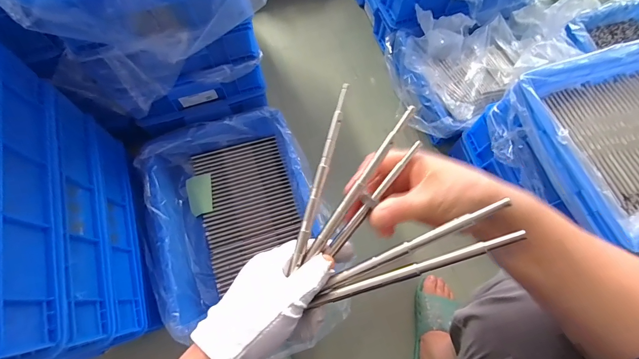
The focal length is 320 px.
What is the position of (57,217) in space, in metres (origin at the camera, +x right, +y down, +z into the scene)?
(-0.358, 0.052, 0.433)

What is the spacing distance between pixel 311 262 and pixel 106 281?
427 millimetres

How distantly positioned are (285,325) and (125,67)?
507mm

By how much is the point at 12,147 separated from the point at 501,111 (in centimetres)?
74.8

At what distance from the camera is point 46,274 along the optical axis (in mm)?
388

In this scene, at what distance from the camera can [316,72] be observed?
89.7 cm

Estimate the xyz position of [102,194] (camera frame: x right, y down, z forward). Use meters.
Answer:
(-0.386, 0.027, 0.564)

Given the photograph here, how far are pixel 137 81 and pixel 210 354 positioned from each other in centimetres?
49.4

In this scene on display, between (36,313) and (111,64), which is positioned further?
(111,64)

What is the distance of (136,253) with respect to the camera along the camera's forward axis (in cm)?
61.1

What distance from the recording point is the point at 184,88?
63.8cm

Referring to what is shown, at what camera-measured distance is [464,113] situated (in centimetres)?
73.4

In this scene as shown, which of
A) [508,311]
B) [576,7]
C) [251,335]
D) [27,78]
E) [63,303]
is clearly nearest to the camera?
[251,335]

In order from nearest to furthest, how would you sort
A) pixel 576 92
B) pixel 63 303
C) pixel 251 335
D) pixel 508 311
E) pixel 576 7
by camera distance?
pixel 251 335
pixel 508 311
pixel 63 303
pixel 576 92
pixel 576 7

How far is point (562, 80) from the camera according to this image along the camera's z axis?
21.90 inches

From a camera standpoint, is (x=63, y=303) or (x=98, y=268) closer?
(x=63, y=303)

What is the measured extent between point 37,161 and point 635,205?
0.911 meters

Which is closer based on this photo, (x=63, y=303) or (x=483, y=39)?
(x=63, y=303)

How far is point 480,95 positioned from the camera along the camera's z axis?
2.413 ft

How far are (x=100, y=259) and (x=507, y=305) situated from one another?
0.576 meters

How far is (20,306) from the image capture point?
13.35 inches

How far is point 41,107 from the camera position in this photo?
458mm

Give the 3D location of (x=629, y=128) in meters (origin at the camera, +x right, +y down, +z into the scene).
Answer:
(0.551, -0.091, 0.563)
